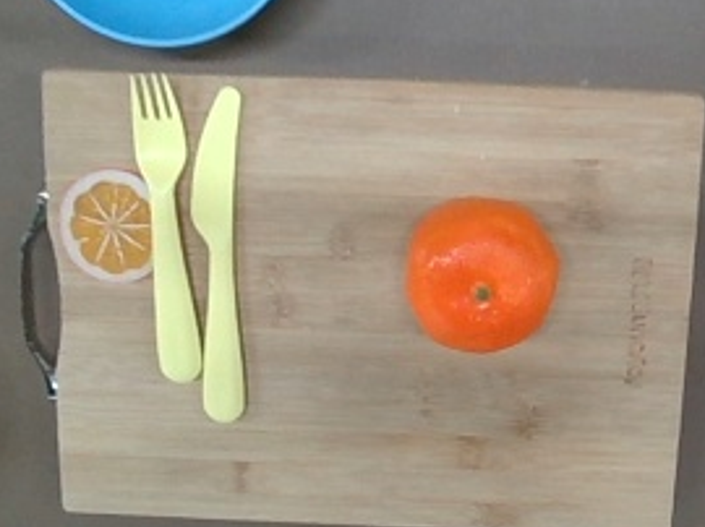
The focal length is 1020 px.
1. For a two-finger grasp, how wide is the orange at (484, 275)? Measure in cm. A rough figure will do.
7 centimeters
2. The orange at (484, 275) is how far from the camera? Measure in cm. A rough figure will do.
46 centimeters
